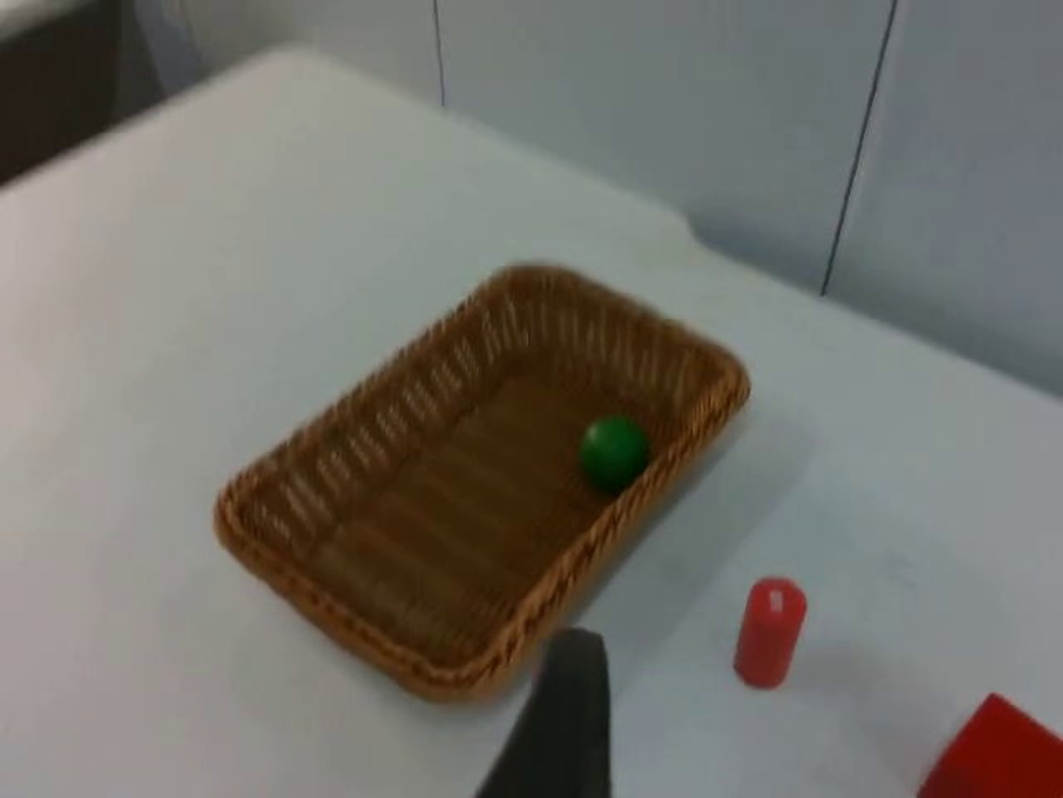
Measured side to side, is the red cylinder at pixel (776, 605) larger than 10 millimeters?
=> yes
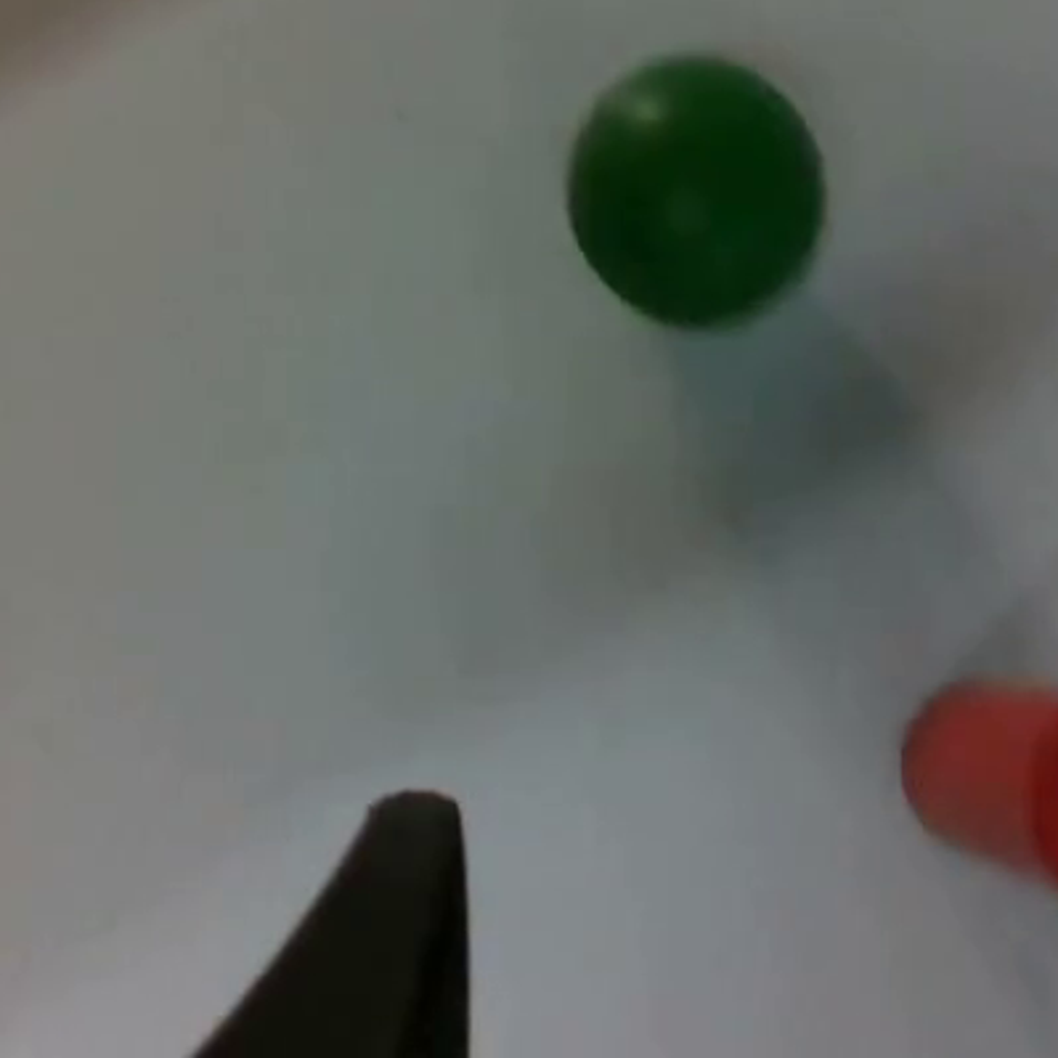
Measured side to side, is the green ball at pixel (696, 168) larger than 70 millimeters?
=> no
